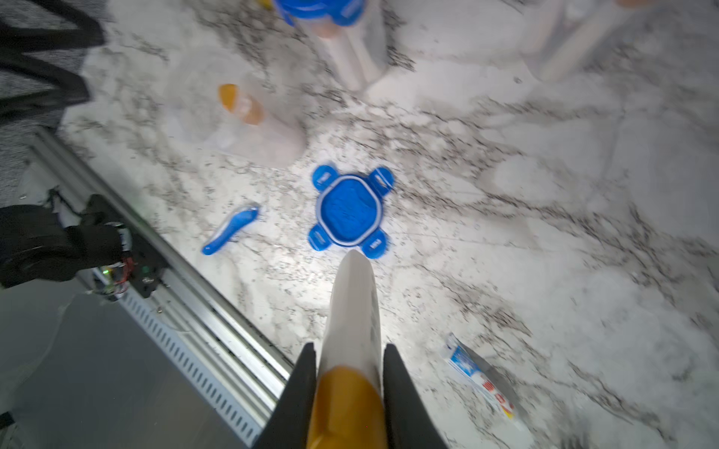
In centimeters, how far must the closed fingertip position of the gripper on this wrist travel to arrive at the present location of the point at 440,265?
22.5

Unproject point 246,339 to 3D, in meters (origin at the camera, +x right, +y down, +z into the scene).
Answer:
(-0.150, 0.164, 0.362)

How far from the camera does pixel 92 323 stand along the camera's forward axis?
17.54 inches

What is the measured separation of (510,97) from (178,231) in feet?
1.598

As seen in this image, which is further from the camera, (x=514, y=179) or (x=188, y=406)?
(x=188, y=406)

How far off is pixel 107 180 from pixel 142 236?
0.422 feet

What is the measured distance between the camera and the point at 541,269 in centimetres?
26.7

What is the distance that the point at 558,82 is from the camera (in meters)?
0.266

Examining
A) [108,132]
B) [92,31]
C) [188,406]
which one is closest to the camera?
[92,31]

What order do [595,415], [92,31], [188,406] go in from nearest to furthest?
[92,31], [595,415], [188,406]

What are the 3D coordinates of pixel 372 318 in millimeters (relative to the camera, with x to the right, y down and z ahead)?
(9, 39, 105)

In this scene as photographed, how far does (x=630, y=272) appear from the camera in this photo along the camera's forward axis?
0.247 meters

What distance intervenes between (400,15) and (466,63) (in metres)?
0.101

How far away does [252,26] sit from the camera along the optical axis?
14.45 inches

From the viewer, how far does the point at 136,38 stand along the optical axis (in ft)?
1.405

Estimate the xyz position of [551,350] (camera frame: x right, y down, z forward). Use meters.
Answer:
(0.211, 0.131, 0.264)

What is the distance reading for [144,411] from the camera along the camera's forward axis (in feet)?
1.341

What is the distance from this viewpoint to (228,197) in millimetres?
374

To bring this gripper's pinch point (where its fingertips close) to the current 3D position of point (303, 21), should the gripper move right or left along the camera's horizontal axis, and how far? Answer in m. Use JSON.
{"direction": "left", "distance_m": 0.037}

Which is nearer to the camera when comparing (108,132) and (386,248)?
(386,248)

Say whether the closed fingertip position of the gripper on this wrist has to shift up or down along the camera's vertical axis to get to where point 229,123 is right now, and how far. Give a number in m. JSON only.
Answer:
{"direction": "up", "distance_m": 0.126}

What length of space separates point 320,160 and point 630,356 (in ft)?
1.257

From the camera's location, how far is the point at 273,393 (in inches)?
13.71

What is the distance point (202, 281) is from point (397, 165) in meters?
0.334

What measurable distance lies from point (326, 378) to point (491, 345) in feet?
0.898

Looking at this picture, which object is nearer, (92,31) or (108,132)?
(92,31)

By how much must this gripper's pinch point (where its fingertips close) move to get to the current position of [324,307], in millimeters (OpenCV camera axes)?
(-36, 59, 237)
